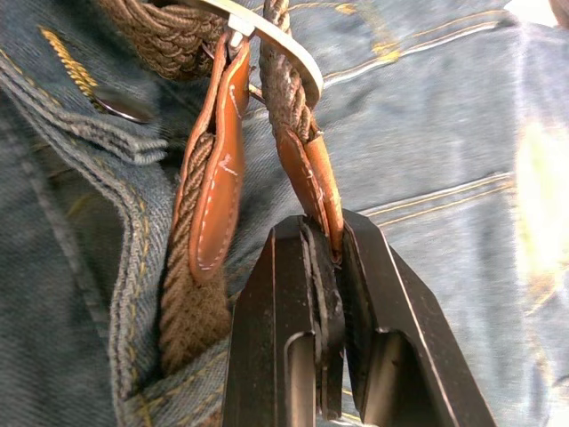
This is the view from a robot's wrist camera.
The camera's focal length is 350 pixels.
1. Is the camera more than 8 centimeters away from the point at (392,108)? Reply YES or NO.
YES
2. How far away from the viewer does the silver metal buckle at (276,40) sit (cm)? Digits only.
7.9
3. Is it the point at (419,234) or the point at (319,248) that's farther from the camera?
point at (419,234)
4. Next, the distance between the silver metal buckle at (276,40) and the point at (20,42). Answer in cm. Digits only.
6.8
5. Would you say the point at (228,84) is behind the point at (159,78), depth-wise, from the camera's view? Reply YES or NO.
NO
